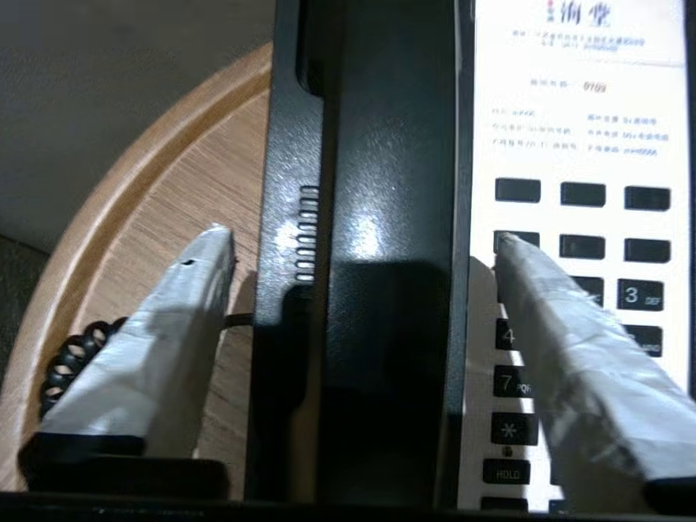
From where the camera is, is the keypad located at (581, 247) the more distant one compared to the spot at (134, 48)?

No

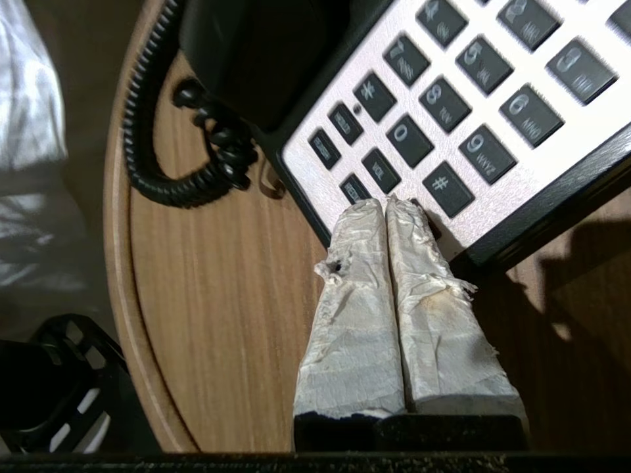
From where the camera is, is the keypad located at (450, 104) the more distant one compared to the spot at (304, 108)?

No

